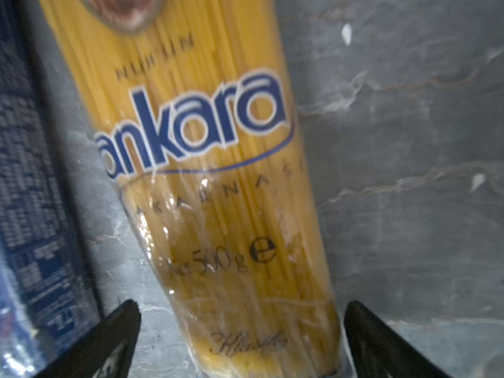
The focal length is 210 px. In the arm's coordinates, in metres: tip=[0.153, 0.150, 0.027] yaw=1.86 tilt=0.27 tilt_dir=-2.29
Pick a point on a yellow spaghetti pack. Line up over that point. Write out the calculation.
Yellow spaghetti pack: at (179, 72)
Spot straight below the gripper: (241, 310)
Offset right in the image ≈ -0.016 m
Offset up in the image ≈ 0.088 m
Image right, in the arm's axes = (cos(yaw), sin(yaw)) = (cos(1.86), sin(1.86)) = (-0.285, 0.958)
Image up, in the arm's axes = (-sin(yaw), cos(yaw)) = (-0.958, -0.285)
Move = offset right × image right + offset up × image up = -0.016 × (-0.285, 0.958) + 0.088 × (-0.958, -0.285) = (-0.080, -0.040) m
Goal = tip + move = (0.153, 0.150) + (-0.080, -0.040) = (0.073, 0.110) m
Length of the move = √((-0.080)² + (-0.040)²) = 0.089 m
Lined up before moving (within 0.02 m)? 0.089 ≥ 0.02, so no
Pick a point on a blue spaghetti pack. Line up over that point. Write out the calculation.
Blue spaghetti pack: at (24, 298)
Spot straight below the gripper: (241, 310)
Offset right in the image ≈ -0.089 m
Offset up in the image ≈ 0.009 m
Image right, in the arm's axes = (cos(yaw), sin(yaw)) = (cos(1.86), sin(1.86)) = (-0.285, 0.958)
Image up, in the arm's axes = (-sin(yaw), cos(yaw)) = (-0.958, -0.285)
Move = offset right × image right + offset up × image up = -0.089 × (-0.285, 0.958) + 0.009 × (-0.958, -0.285) = (0.017, -0.088) m
Goal = tip + move = (0.153, 0.150) + (0.017, -0.088) = (0.170, 0.062) m
Length of the move = √(0.017² + (-0.088)²) = 0.090 m
Lined up before moving (within 0.02 m)? 0.090 ≥ 0.02, so no
